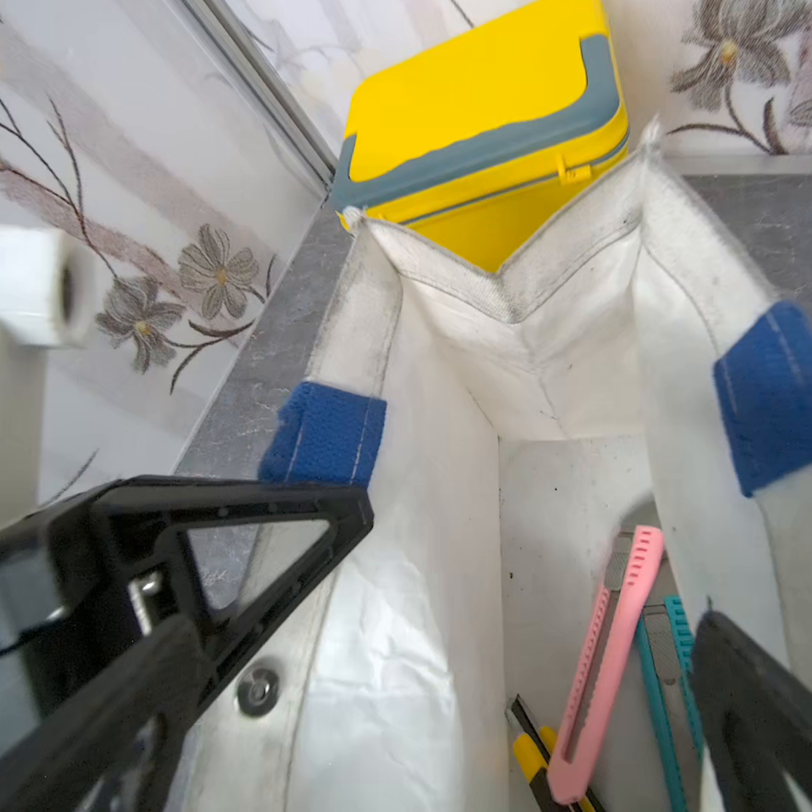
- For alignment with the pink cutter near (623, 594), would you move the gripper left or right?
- Right, no doubt.
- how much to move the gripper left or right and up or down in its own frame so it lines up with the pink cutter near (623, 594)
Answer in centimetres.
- Go 11.0 centimetres right and 15.6 centimetres down.
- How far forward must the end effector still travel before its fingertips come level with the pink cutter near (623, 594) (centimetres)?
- The pink cutter near (623, 594) is 14.5 centimetres ahead.
